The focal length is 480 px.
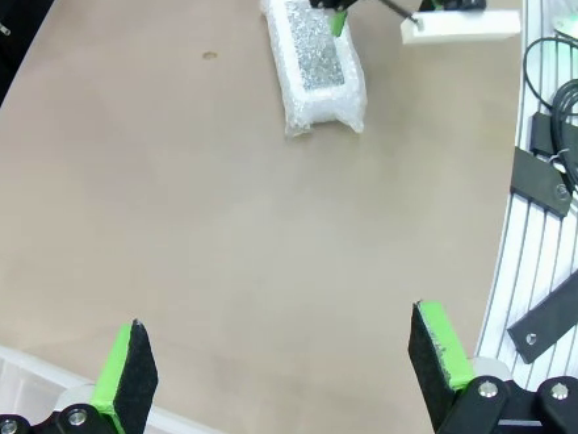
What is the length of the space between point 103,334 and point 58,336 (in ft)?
0.17

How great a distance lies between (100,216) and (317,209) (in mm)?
227

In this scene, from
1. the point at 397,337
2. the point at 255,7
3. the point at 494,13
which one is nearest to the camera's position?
the point at 494,13

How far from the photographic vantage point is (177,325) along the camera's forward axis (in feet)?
1.49

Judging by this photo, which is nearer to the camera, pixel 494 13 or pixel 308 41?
pixel 494 13

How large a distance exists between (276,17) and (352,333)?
0.33m

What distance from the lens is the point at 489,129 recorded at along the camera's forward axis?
49.2 centimetres

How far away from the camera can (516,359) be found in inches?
22.82

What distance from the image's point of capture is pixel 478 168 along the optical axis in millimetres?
483

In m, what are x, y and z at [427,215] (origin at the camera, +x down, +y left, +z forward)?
(-0.001, -0.142, 0.474)

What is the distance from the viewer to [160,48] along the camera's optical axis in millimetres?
514

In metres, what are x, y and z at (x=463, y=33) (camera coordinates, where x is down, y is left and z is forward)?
(-0.109, -0.108, 0.262)

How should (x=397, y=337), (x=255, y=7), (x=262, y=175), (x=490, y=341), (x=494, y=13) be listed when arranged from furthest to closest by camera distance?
(x=490, y=341)
(x=255, y=7)
(x=262, y=175)
(x=397, y=337)
(x=494, y=13)

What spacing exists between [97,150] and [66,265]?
130 mm

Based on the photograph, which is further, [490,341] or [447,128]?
[490,341]

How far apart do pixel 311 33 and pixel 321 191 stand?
0.530 ft

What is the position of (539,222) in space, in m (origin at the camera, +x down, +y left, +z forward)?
(0.012, -0.359, 0.618)

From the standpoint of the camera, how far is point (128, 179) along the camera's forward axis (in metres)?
0.48

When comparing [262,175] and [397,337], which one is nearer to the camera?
[397,337]

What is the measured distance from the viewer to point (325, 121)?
0.49m

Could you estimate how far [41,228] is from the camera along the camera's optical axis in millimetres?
474

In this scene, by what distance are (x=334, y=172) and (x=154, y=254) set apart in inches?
7.93

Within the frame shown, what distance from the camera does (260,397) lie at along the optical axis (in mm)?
441
